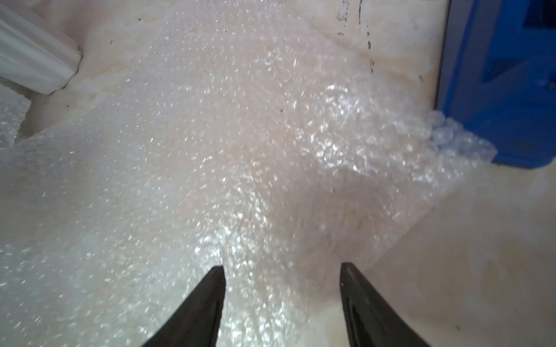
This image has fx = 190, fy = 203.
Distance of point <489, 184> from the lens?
5.1 in from the camera.

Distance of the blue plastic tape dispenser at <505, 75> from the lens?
3.8 in from the camera.

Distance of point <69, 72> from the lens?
10.0 in from the camera.

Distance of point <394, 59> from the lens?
6.6 in from the camera.

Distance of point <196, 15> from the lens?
9.4 in from the camera.

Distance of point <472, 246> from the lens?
4.9 in from the camera.

